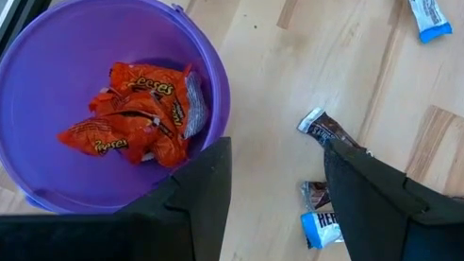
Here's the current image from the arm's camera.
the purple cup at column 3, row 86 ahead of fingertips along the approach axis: 9 cm.
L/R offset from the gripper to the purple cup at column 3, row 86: Left by 17 cm.
